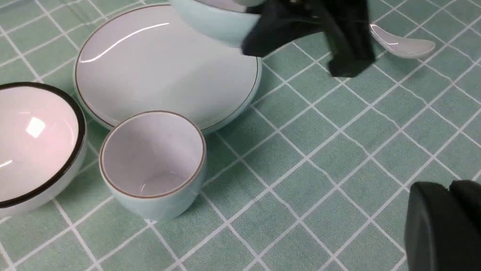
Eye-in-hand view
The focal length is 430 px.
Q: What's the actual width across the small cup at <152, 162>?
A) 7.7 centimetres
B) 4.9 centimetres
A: A
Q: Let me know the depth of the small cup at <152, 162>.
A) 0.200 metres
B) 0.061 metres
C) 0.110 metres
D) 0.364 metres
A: D
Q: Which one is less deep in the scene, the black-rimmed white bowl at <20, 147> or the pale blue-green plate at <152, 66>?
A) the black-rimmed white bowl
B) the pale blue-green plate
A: A
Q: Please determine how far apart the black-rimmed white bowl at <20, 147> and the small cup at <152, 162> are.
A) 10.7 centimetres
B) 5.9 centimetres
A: A
